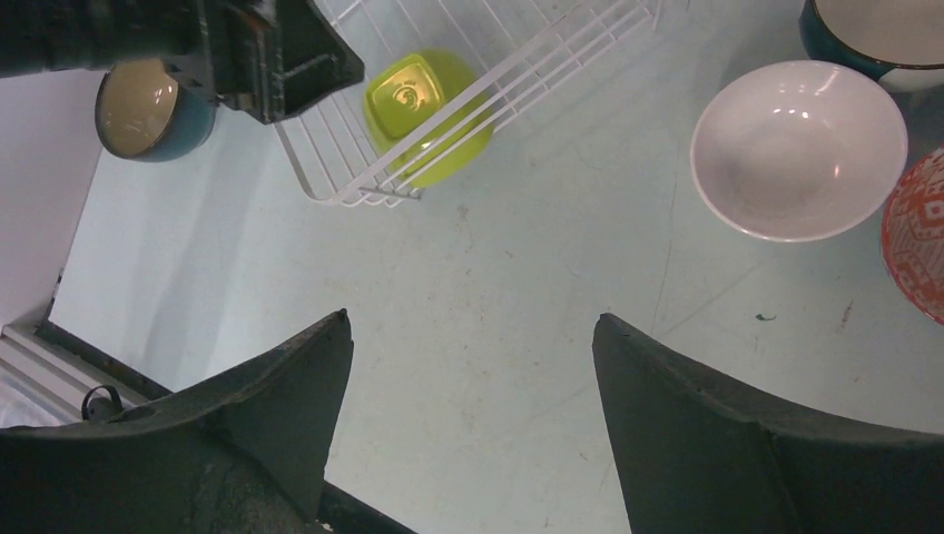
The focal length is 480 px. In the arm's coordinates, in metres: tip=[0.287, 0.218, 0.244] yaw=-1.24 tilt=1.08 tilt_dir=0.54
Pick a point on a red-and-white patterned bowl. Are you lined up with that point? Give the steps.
Red-and-white patterned bowl: pixel (913, 225)
Going straight down, the gripper lands at: (586, 330)
Error right in the image ≈ 0.182 m
Error up in the image ≈ 0.053 m
Image right, in the arm's axes = (cos(yaw), sin(yaw)) = (cos(-1.24), sin(-1.24)) = (0.325, -0.946)
Image up, in the arm's axes = (-sin(yaw), cos(yaw)) = (0.946, 0.325)
Move = error right × image right + error up × image up = 0.182 × (0.325, -0.946) + 0.053 × (0.946, 0.325) = (0.109, -0.155) m
New position = tip + move = (0.287, 0.218) + (0.109, -0.155) = (0.396, 0.063) m
Length of the move = √(0.109² + (-0.155)²) = 0.189 m
Lined up (within 0.02 m)? 0.189 ≥ 0.02, so no
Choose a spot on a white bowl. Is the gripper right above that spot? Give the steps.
White bowl: pixel (800, 136)
Going straight down, the gripper lands at: (586, 330)
Error right in the image ≈ 0.150 m
Error up in the image ≈ 0.129 m
Image right, in the arm's axes = (cos(yaw), sin(yaw)) = (cos(-1.24), sin(-1.24)) = (0.325, -0.946)
Image up, in the arm's axes = (-sin(yaw), cos(yaw)) = (0.946, 0.325)
Move = error right × image right + error up × image up = 0.150 × (0.325, -0.946) + 0.129 × (0.946, 0.325) = (0.171, -0.100) m
New position = tip + move = (0.287, 0.218) + (0.171, -0.100) = (0.458, 0.118) m
Length of the move = √(0.171² + (-0.100)²) = 0.198 m
Lined up (within 0.02 m)? 0.198 ≥ 0.02, so no
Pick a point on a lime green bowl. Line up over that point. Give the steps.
Lime green bowl: pixel (424, 80)
Going straight down, the gripper lands at: (586, 330)
Error right in the image ≈ -0.101 m
Error up in the image ≈ 0.184 m
Image right, in the arm's axes = (cos(yaw), sin(yaw)) = (cos(-1.24), sin(-1.24)) = (0.325, -0.946)
Image up, in the arm's axes = (-sin(yaw), cos(yaw)) = (0.946, 0.325)
Move = error right × image right + error up × image up = -0.101 × (0.325, -0.946) + 0.184 × (0.946, 0.325) = (0.141, 0.155) m
New position = tip + move = (0.287, 0.218) + (0.141, 0.155) = (0.428, 0.373) m
Length of the move = √(0.141² + 0.155²) = 0.210 m
Lined up already (within 0.02 m)? 0.210 ≥ 0.02, so no
